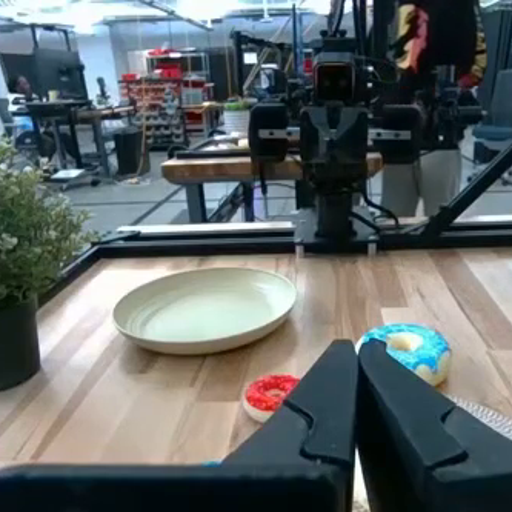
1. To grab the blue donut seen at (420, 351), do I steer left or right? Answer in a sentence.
To grasp the blue donut seen at (420, 351), the jaws have to slide right.
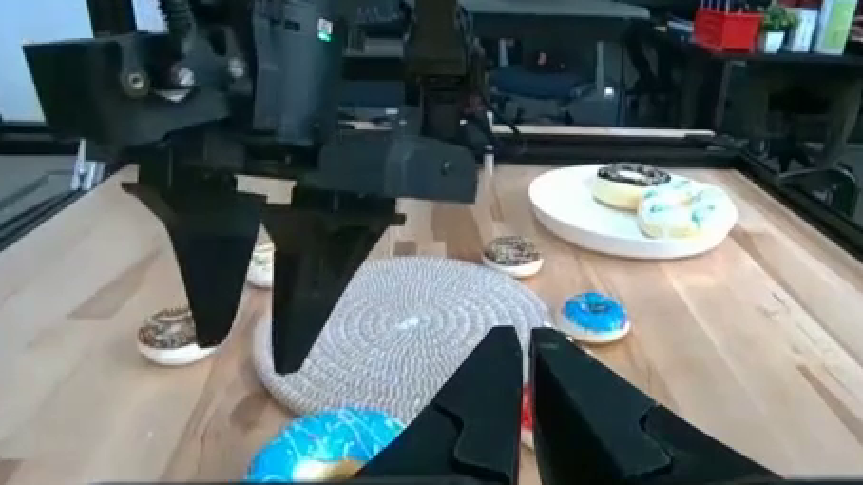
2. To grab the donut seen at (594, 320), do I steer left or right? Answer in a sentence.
To grasp the donut seen at (594, 320), the jaws have to slide right.
